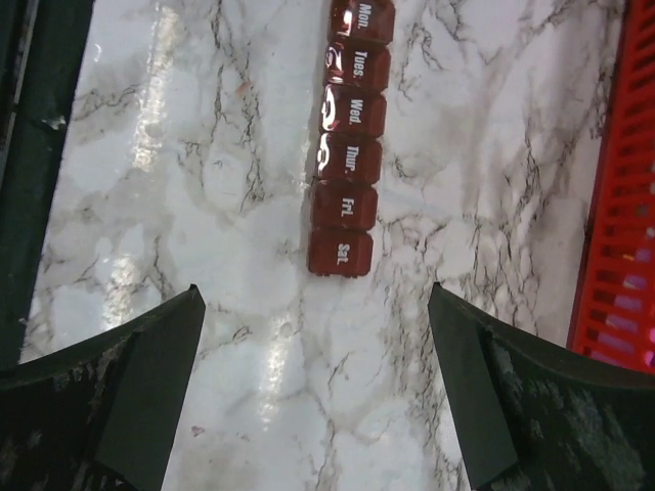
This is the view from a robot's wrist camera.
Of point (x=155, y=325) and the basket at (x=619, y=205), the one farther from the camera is the basket at (x=619, y=205).
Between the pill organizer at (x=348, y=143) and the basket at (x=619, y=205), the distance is 19.6 centimetres.
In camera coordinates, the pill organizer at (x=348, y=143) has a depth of 24.2 centimetres.
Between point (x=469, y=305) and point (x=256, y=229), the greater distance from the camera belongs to point (x=256, y=229).
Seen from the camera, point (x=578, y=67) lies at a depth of 29.7 centimetres.
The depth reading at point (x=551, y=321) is 30.8 centimetres.
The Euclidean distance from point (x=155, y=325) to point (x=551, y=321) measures 29.7 centimetres.
